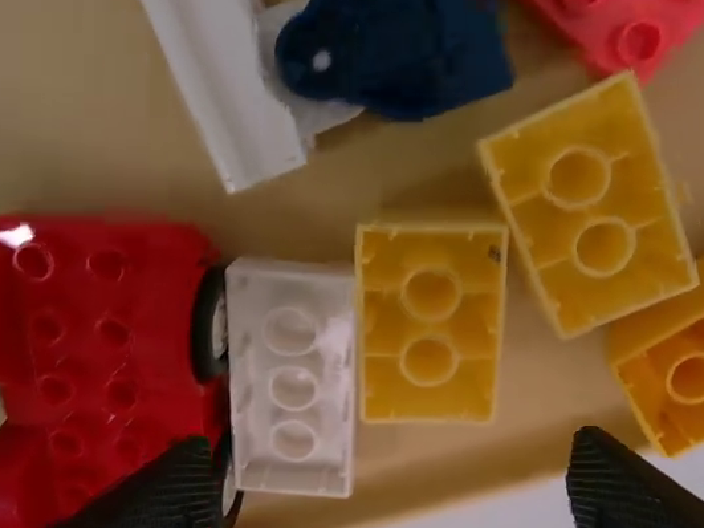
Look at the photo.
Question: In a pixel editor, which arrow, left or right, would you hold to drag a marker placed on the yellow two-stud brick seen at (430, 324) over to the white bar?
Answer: left

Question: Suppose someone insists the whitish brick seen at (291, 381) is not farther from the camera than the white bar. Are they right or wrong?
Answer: wrong

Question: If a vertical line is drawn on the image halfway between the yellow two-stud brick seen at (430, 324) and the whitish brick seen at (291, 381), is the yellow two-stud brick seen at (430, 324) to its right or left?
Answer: right

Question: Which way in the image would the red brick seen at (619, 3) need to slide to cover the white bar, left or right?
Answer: left

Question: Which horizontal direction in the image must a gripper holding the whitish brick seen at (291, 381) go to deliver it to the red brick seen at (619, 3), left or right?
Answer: right

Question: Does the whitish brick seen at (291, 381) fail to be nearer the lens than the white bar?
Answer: yes

